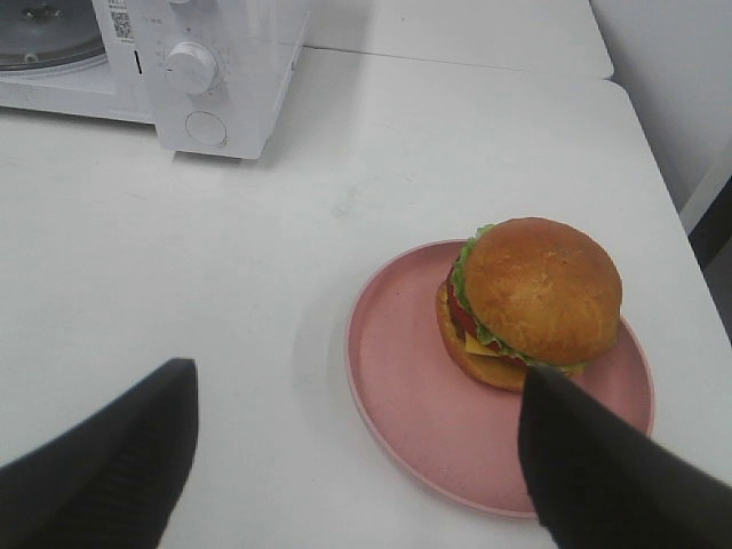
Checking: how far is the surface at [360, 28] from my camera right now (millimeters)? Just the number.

718

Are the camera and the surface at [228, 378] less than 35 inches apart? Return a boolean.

True

